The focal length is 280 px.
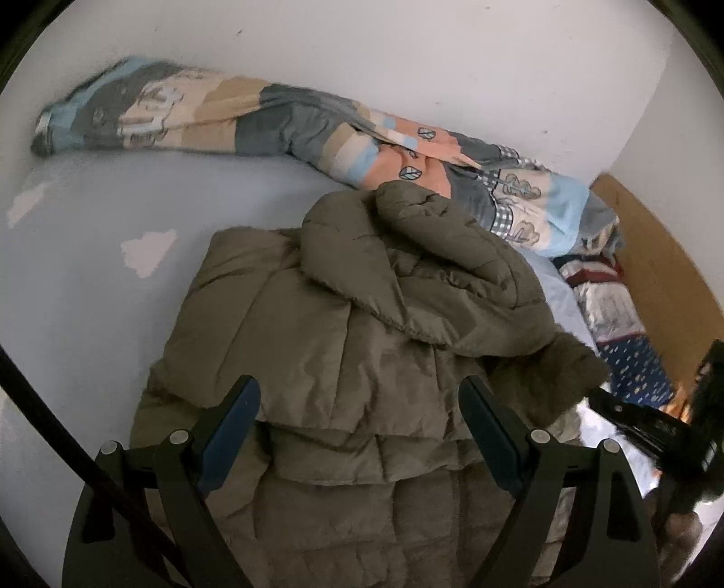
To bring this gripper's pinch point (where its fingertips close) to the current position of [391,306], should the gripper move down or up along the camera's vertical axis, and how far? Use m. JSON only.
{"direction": "up", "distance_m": 0.031}

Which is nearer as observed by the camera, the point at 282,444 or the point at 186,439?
the point at 186,439

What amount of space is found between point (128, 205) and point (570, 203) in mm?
967

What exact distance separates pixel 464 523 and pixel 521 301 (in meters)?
0.199

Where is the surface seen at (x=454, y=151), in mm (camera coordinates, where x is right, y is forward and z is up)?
(228, 581, 364)

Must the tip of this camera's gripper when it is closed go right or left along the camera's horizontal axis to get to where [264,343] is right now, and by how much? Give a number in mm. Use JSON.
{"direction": "left", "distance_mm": 63}

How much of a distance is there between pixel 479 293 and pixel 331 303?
0.119m

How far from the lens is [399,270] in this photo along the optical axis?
0.232 meters

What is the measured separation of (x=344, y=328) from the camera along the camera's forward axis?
0.195 m

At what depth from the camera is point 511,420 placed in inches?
2.97

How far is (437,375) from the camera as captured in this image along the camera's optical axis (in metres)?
0.192

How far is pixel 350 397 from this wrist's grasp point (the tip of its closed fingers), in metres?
0.052

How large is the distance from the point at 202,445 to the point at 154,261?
287 mm

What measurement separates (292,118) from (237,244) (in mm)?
356

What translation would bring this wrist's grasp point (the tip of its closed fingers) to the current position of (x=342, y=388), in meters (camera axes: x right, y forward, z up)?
(-0.011, 0.045, -0.021)

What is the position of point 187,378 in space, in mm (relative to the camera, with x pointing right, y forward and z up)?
(-113, 153, -50)

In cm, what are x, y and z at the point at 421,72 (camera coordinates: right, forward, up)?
(20.5, 68.7, 77.3)

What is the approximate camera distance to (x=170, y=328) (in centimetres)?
22.2

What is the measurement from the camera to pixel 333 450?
0.530ft

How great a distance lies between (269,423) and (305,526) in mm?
77

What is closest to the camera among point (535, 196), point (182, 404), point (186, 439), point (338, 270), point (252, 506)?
point (186, 439)

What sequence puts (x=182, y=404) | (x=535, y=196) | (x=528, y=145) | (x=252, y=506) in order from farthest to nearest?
(x=528, y=145)
(x=535, y=196)
(x=182, y=404)
(x=252, y=506)

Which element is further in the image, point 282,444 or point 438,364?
point 438,364

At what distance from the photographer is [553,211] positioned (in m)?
0.573

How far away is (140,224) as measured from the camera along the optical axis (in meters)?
0.281

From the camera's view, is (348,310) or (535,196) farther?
(535,196)

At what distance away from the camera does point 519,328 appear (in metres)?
0.204
